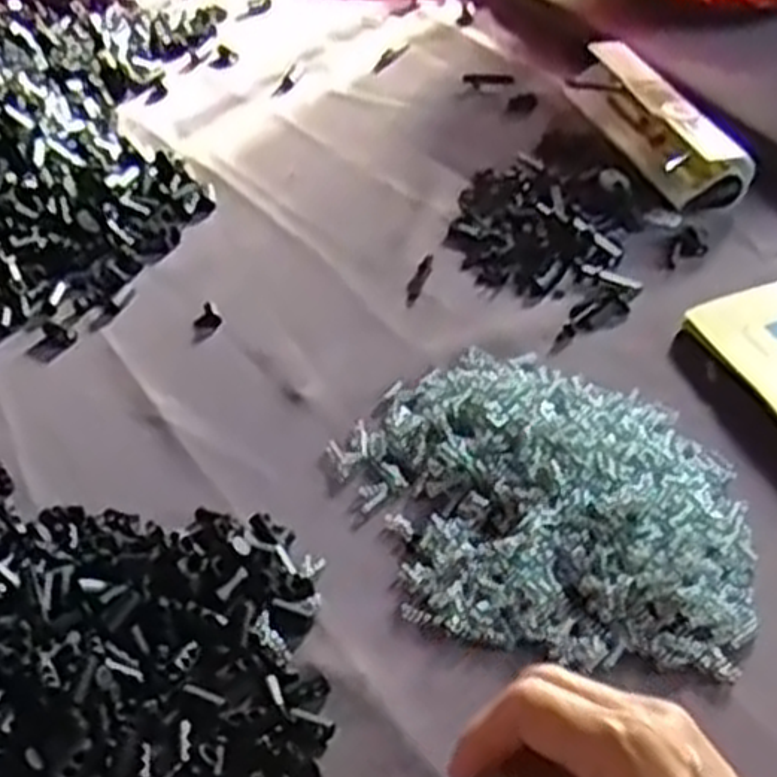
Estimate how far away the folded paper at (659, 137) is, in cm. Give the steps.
Edge pixels: (587, 46), (747, 191)
True size ≈ 13.0 cm
Size in pixels = √((747 - 587)² + (191 - 46)²) = 216 px
Focal length ≈ 1110 px
Distance = focal length × true size / size in pixels = 1110 × 13.0 / 216 = 66.8 cm
